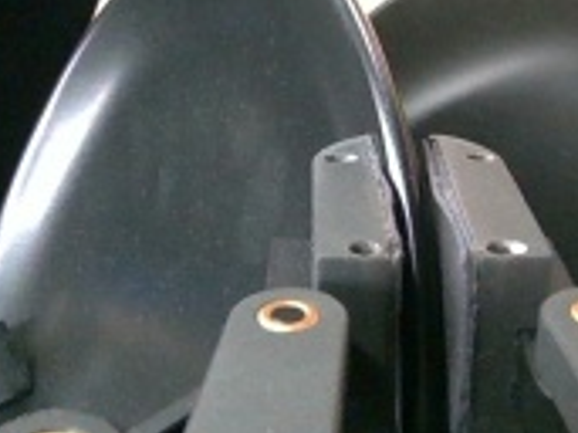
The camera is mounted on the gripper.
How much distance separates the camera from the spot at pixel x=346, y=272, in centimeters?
Approximately 7.7 cm
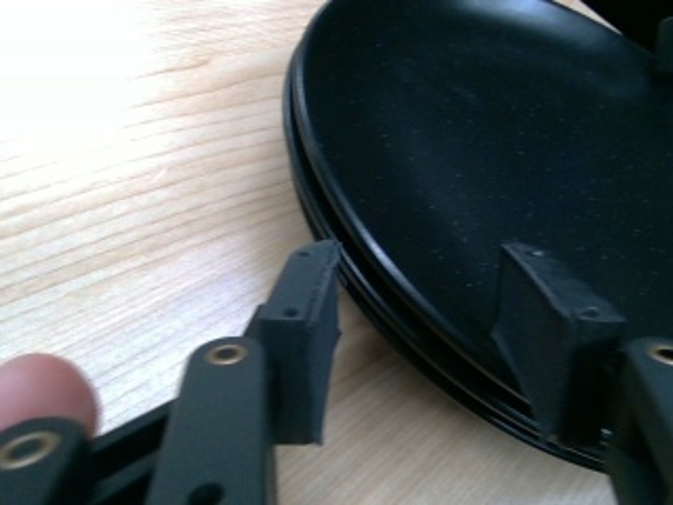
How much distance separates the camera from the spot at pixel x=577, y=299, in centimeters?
Approximately 7.2 cm
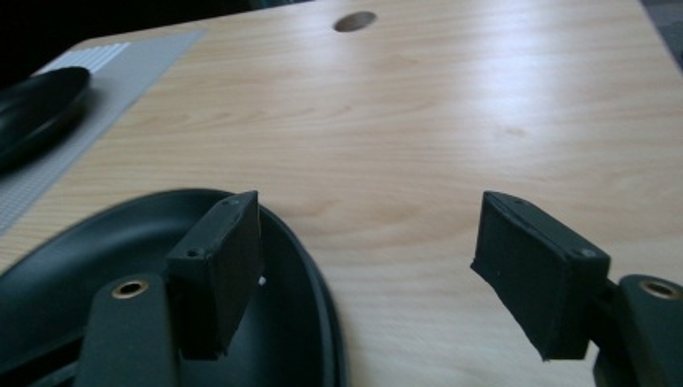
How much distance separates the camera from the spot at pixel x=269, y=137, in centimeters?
Approximately 28.4 cm
